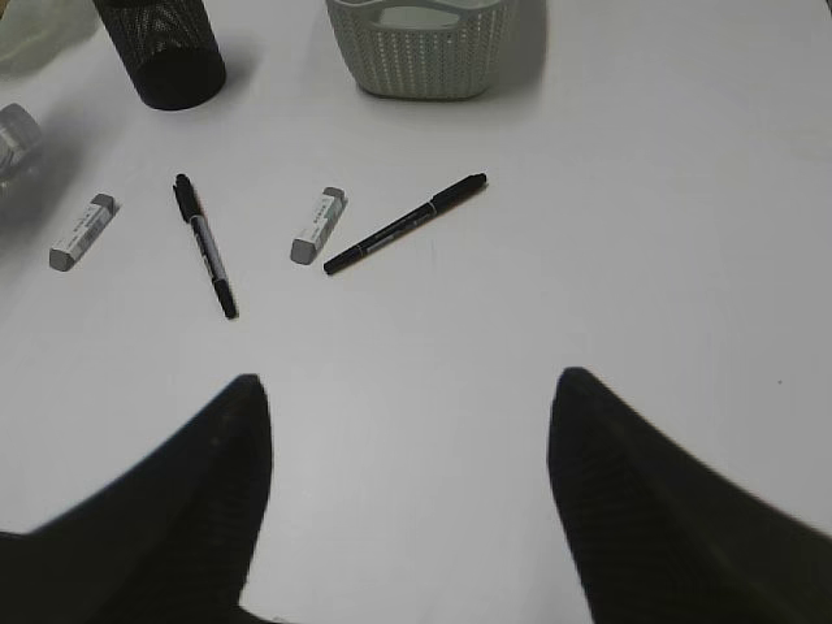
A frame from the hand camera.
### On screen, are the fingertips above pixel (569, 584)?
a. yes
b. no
a

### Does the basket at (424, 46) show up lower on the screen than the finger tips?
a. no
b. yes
a

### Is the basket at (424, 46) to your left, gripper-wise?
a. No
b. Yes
a

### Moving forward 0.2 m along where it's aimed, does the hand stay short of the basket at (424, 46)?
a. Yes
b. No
a

